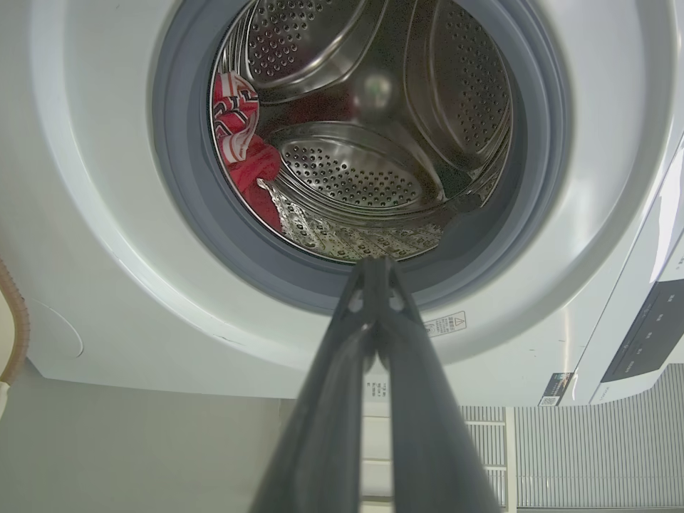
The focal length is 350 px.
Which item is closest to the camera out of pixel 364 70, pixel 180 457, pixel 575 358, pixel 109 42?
pixel 109 42

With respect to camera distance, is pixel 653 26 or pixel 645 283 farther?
pixel 645 283

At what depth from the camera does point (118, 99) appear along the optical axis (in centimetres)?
29.6

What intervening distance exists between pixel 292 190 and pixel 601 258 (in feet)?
1.873

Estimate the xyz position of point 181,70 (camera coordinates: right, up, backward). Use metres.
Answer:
(-0.123, 0.143, -0.277)

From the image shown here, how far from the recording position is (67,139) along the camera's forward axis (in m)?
0.311

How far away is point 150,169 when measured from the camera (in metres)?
0.328

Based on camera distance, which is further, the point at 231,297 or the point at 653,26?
the point at 231,297

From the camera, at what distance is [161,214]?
1.160 ft

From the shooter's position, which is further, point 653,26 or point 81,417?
point 81,417

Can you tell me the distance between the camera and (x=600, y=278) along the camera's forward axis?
303 mm

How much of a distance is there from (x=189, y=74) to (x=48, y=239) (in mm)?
225

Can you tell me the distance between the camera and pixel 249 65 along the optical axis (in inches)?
24.52

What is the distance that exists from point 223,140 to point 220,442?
96.8 cm

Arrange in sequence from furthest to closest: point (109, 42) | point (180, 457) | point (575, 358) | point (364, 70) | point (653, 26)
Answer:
point (180, 457) > point (364, 70) > point (575, 358) > point (109, 42) > point (653, 26)

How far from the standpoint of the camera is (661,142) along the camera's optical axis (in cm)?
23.2

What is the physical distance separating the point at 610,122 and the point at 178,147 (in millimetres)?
354

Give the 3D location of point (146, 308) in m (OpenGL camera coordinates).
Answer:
(-0.208, -0.056, -0.400)

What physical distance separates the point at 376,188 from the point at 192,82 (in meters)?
0.490

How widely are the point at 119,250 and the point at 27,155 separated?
106 mm

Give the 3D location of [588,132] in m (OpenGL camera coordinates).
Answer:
(0.194, 0.098, -0.252)

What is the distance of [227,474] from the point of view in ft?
3.737

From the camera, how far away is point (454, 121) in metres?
0.609
